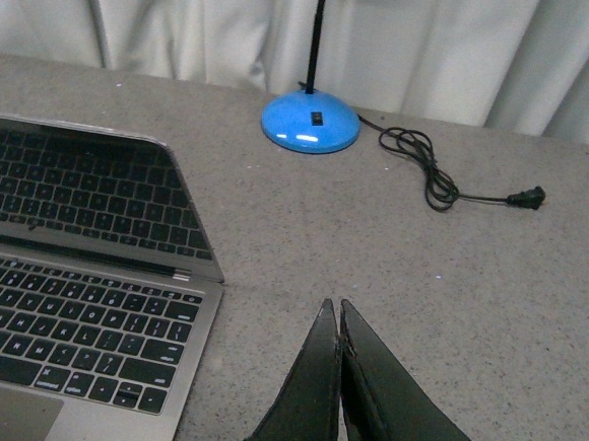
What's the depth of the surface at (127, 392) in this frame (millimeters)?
297
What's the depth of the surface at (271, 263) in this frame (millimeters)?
400
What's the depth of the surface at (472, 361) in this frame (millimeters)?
342
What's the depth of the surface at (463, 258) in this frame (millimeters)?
422
